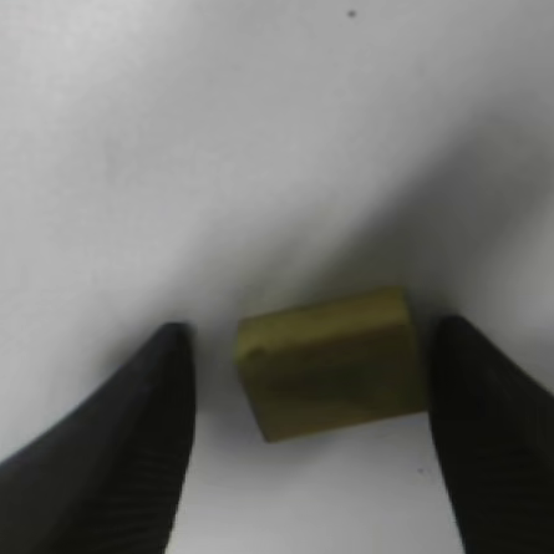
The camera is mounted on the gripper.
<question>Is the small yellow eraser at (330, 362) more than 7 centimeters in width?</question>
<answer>No.</answer>
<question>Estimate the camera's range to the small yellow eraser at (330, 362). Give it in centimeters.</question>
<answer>That's 10.7 centimeters.</answer>
